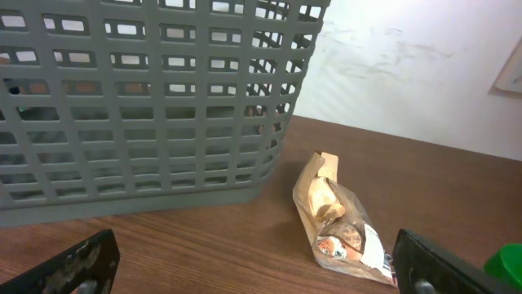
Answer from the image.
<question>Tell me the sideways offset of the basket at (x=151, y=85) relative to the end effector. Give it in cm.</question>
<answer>Best guess: 8.8 centimeters left.</answer>
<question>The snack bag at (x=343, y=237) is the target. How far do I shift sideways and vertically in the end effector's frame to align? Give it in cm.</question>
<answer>Move the gripper 8.4 centimeters right and 12.0 centimeters down.</answer>
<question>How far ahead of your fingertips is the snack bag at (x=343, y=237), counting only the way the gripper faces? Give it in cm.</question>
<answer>That'd be 13.0 centimeters.</answer>
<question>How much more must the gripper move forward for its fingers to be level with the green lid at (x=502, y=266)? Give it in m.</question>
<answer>The green lid at (x=502, y=266) is 0.086 meters ahead.</answer>
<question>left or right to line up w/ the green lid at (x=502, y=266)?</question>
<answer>Right, judging by the image.</answer>
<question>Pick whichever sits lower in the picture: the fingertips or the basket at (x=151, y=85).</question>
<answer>In the picture, the fingertips appear lower than the basket at (x=151, y=85).</answer>
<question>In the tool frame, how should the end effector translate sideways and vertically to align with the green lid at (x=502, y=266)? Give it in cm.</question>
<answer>It's 20.1 centimeters right and 10.9 centimeters down.</answer>
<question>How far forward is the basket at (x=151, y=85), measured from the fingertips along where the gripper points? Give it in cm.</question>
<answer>Around 14.1 centimeters forward.</answer>
